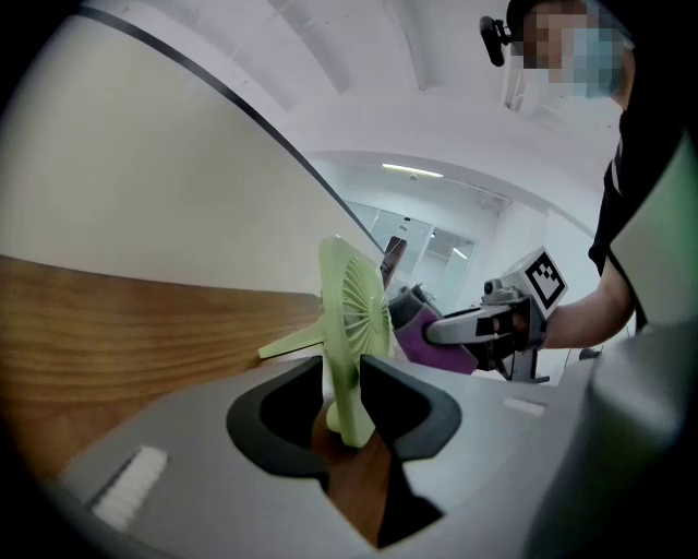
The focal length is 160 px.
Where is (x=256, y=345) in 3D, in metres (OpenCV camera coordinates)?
(-0.102, 0.076, 0.165)

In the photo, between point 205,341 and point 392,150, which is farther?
point 392,150

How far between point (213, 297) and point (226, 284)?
0.048 metres

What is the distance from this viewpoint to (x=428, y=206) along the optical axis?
10.047 ft

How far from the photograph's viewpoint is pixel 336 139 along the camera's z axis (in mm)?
1876

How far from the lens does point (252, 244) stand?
0.254 meters

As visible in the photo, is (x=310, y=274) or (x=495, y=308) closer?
(x=495, y=308)

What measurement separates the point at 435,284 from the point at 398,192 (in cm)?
218.8

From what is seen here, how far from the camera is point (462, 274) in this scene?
9.342 feet

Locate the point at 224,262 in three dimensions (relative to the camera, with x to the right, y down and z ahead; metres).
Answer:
(-0.192, -0.024, 0.222)

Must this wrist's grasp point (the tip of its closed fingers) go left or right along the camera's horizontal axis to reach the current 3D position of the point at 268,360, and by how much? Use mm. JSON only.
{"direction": "left", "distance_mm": 90}

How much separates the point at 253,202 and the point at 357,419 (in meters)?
0.299

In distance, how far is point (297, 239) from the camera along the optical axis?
0.337 m

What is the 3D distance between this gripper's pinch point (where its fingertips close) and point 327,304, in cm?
4.1

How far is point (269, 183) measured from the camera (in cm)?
23.3

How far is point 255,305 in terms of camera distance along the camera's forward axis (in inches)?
9.59

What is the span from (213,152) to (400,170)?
13.240ft

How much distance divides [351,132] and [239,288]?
2.492m

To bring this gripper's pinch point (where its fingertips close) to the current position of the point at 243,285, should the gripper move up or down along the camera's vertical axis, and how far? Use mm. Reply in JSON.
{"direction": "up", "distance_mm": 40}

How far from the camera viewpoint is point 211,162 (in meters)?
0.147

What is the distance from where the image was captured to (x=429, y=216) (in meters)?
3.071

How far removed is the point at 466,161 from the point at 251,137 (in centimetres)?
184.8

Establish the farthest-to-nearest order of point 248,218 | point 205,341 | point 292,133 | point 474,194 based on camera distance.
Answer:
point 474,194
point 292,133
point 248,218
point 205,341

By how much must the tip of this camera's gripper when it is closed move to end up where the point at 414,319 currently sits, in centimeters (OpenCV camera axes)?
(7.0, -0.6, 6.8)

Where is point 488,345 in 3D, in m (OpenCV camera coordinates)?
(0.176, 0.084, 0.160)

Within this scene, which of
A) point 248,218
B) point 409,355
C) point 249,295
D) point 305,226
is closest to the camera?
point 409,355

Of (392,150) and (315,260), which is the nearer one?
(315,260)
